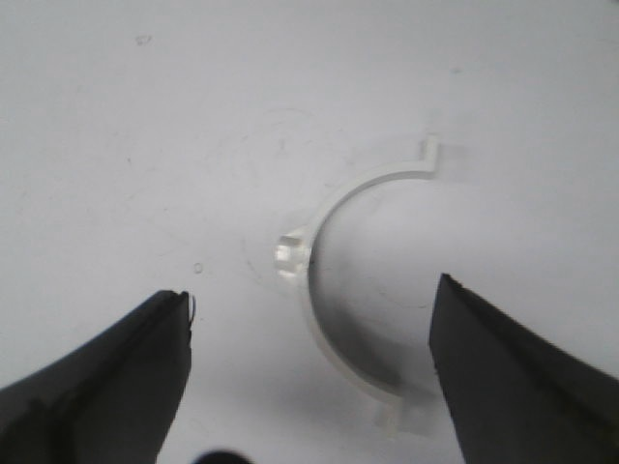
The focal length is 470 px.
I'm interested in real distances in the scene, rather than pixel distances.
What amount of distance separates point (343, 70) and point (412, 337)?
0.154 m

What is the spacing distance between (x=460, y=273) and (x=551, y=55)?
13.3 cm

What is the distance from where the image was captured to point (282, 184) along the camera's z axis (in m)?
0.267

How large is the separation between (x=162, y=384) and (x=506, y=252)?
0.204 meters

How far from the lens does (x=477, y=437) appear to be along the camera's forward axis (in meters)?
0.095

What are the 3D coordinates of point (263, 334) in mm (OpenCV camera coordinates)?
(-25, 67, 255)

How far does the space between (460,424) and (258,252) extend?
17.2 cm

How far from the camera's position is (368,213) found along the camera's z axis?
26.0cm

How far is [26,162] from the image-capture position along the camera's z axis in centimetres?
28.0

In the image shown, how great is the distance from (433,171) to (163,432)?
0.200 m

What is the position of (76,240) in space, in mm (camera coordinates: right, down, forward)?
(-132, 17, 270)

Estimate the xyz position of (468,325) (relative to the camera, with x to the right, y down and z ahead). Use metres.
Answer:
(0.034, 0.025, 0.103)

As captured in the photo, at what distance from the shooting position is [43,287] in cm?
26.7

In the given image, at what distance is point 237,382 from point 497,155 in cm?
18.6

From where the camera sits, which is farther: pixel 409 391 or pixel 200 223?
pixel 200 223

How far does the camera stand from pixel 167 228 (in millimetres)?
267

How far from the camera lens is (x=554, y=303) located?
246 mm

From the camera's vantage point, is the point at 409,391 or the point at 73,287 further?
the point at 73,287

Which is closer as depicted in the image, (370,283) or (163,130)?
(370,283)

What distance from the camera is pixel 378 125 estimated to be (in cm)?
26.8

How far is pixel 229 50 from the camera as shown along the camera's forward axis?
283 mm
